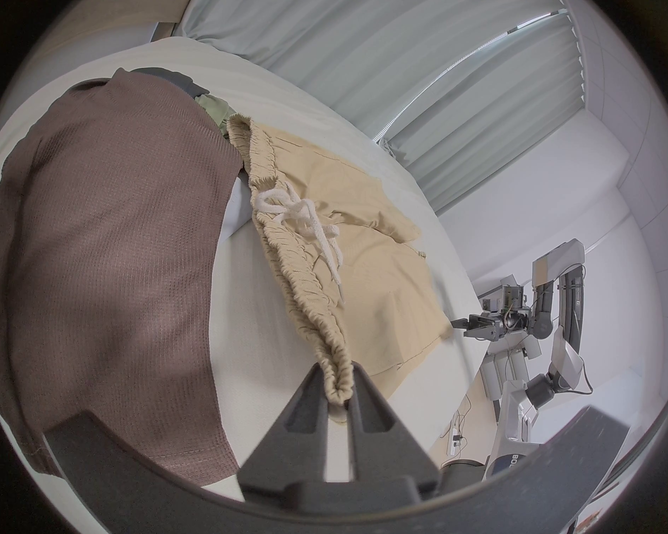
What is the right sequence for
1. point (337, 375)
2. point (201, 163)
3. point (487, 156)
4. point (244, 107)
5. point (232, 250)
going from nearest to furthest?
point (337, 375) < point (201, 163) < point (232, 250) < point (244, 107) < point (487, 156)

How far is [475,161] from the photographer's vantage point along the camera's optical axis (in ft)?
4.455

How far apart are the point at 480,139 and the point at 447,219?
0.993 metres

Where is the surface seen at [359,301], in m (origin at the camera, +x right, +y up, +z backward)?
(0.029, -0.040, -0.209)

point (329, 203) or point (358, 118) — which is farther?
point (358, 118)

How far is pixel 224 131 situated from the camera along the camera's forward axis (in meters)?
0.170

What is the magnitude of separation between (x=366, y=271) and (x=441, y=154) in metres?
1.743

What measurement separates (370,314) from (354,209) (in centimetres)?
14.9

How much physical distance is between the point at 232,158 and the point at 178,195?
68mm

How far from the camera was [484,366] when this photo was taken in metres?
1.645

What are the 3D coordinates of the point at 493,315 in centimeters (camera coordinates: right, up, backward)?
(37.0, -11.1, -33.3)

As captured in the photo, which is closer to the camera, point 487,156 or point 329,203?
point 329,203

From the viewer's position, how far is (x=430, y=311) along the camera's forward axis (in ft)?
1.075

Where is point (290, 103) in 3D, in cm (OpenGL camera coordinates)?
(-14.3, 54.0, -47.0)

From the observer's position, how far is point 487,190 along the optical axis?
1.586 m

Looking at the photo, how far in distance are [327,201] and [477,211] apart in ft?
7.425

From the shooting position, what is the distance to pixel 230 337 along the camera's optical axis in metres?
0.125

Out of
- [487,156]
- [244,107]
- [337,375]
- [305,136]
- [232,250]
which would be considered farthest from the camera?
[487,156]

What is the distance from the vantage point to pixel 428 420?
210 mm

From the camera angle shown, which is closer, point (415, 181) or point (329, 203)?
point (329, 203)

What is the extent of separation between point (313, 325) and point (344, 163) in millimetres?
416

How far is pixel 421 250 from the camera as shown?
50.1cm

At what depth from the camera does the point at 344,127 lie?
2.494 feet
